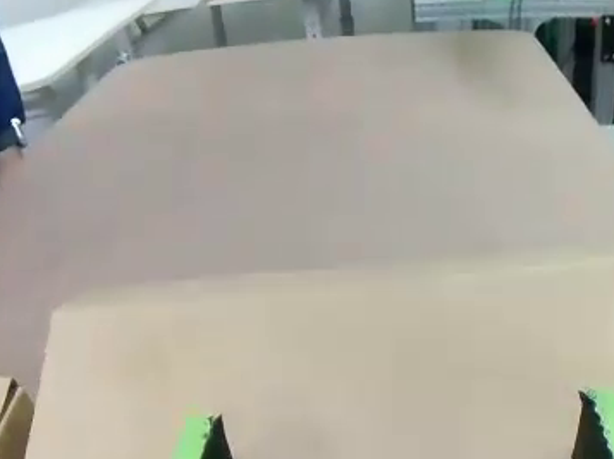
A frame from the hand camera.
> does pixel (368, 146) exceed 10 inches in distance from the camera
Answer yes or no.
yes
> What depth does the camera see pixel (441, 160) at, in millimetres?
roughly 490 millimetres
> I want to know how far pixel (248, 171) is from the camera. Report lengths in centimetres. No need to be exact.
roughly 52 centimetres
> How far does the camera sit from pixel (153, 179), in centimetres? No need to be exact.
roughly 52 centimetres
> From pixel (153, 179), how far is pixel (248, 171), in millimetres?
roughly 84 millimetres
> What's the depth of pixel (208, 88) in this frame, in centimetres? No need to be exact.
roughly 70 centimetres
